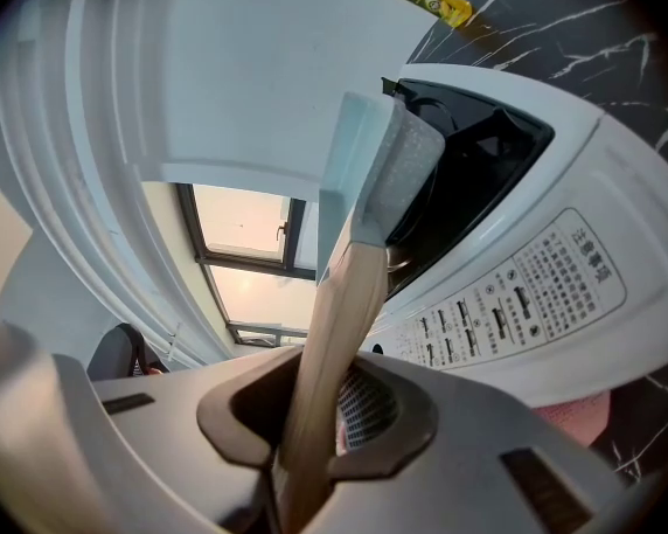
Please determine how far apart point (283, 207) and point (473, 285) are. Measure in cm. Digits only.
132.8

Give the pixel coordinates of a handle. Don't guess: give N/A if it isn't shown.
(334, 319)

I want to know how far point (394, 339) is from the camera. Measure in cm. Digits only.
13.9

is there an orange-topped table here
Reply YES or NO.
NO.

